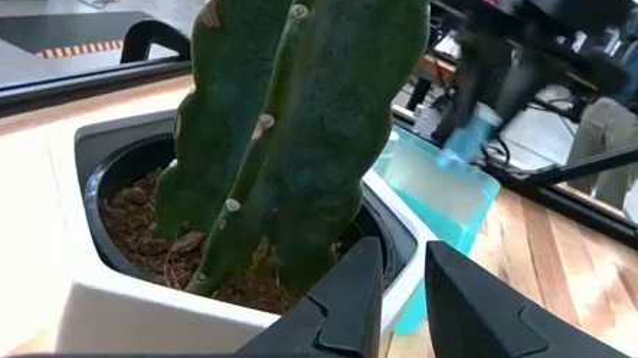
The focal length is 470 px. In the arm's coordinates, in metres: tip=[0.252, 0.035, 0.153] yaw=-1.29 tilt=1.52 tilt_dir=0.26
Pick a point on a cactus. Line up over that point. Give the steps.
Cactus: pixel (347, 28)
Going straight down, the gripper lands: below the picture
Error right in the picture ≈ -0.033 m
Error up in the picture ≈ 0.046 m
Picture right, in the arm's axes = (cos(yaw), sin(yaw)) = (cos(-1.29), sin(-1.29)) = (0.277, -0.961)
Picture up, in the arm's axes = (-sin(yaw), cos(yaw)) = (0.961, 0.277)
Move = error right * picture right + error up * picture up = -0.033 * (0.277, -0.961) + 0.046 * (0.961, 0.277) = (0.035, 0.044) m
Target = tip + move = (0.252, 0.035) + (0.035, 0.044) = (0.287, 0.079) m
Distance to move = sqrt(0.035^2 + 0.044^2) = 0.056 m
Already lined up (within 0.02 m)? 0.056 >= 0.02, so no
